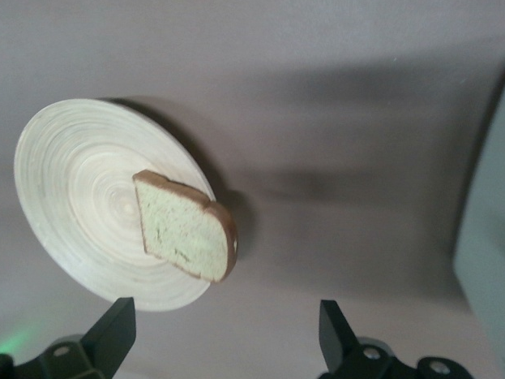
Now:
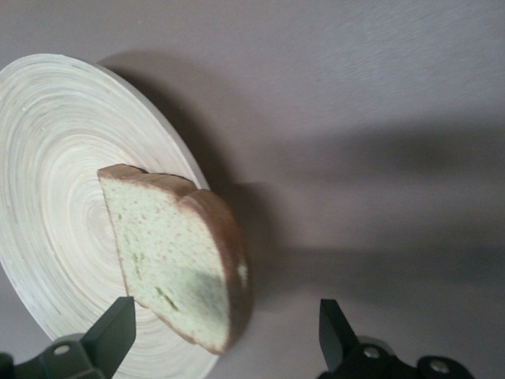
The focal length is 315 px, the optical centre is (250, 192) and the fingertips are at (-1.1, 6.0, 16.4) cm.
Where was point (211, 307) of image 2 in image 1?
[216, 261]
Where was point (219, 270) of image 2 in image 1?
[224, 244]
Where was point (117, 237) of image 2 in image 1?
[142, 216]
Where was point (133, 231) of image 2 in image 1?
[161, 216]
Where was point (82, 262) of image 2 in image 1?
[100, 226]
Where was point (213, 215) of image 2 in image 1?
[223, 218]
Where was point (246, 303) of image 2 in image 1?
[234, 259]
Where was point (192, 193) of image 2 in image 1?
[211, 205]
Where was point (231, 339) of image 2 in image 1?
[224, 276]
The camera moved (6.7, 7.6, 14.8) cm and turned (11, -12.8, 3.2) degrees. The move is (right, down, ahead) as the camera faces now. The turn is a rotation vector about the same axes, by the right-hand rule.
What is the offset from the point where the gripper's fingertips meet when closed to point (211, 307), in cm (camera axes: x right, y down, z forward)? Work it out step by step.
In image 1: (216, 261)
Lens distortion: small
Corrected for the turn = (216, 261) rotated by (-11, 12.8, -3.2) degrees = (293, 328)
Shift in x = 293 - 211 = 82 px
Pixels from centre = 293 - 250 = 43 px
Depth = (focal length * move right - pixels from centre * move ahead) / shift = (315 * 6.7 - 43 * 14.8) / 82 = (2110.5 - 636.4) / 82 = 1474.1 / 82 = 18.0 cm
Right of the camera = (x - centre x) * depth / focal length = (211 - 250) * 18.0 / 315 = -2.2 cm
Down from the camera = (y - centre y) * depth / focal length = (307 - 192) * 18.0 / 315 = 6.6 cm
From the fingertips = (right, down, depth) - fingertips = (-2.2, 6.6, 18.0) - (-1.1, 6.0, 16.4) = (-1.1, 0.6, 1.6) cm
Between the fingers? maybe
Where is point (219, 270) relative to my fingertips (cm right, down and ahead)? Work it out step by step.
In image 1: (224, 244)
Lens distortion: small
Corrected for the turn = (224, 244) rotated by (-11, 12.8, -3.2) degrees = (300, 309)
Shift in x = 300 - 219 = 81 px
Pixels from centre = 300 - 250 = 50 px
Depth = (focal length * move right - pixels from centre * move ahead) / shift = (315 * 6.7 - 50 * 14.8) / 81 = (2110.5 - 740) / 81 = 1370.5 / 81 = 16.9 cm
Right of the camera = (x - centre x) * depth / focal length = (219 - 250) * 16.9 / 315 = -1.7 cm
Down from the camera = (y - centre y) * depth / focal length = (270 - 192) * 16.9 / 315 = 4.2 cm
From the fingertips = (right, down, depth) - fingertips = (-1.7, 4.2, 16.9) - (-1.1, 6.0, 16.4) = (-0.6, -1.8, 0.5) cm
Between the fingers? maybe
